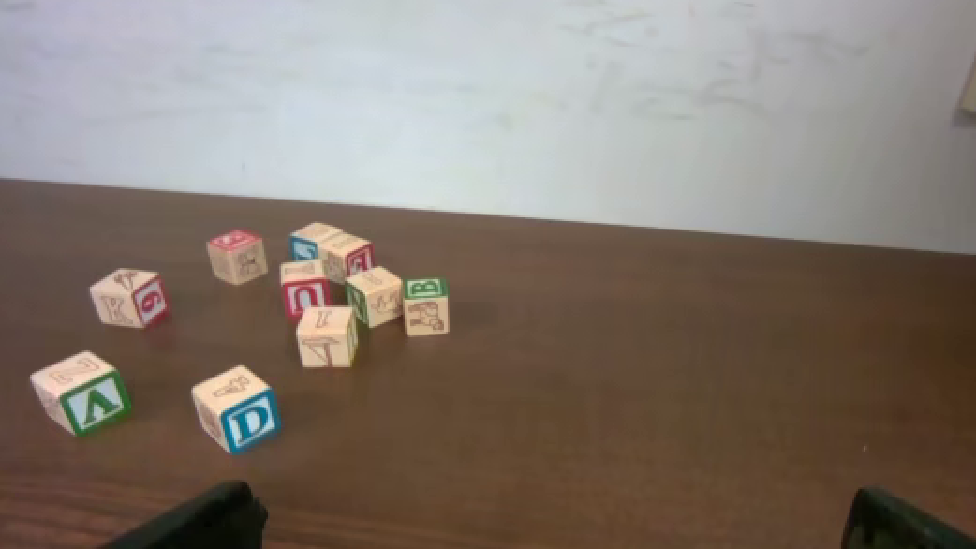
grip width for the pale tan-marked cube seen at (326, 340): 3.5 cm
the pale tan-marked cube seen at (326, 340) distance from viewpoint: 38.2 cm
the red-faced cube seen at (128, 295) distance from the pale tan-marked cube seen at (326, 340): 14.8 cm
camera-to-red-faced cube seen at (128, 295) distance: 40.5 cm
